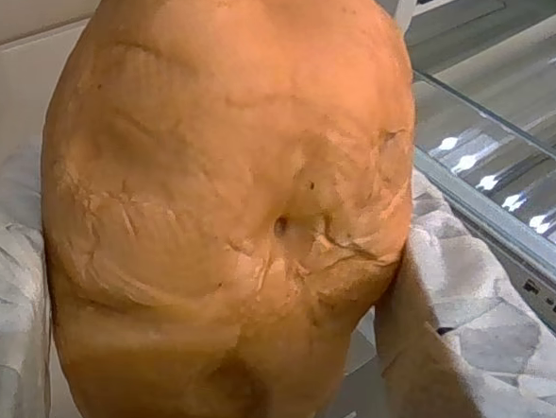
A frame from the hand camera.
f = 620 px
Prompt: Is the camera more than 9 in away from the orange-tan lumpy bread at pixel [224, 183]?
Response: No.

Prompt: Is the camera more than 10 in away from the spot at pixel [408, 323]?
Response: No.

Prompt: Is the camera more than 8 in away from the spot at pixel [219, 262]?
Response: No.

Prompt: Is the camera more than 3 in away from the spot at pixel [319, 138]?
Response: Yes.

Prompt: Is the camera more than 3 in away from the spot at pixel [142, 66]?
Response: Yes.

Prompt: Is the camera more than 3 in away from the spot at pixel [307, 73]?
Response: Yes.

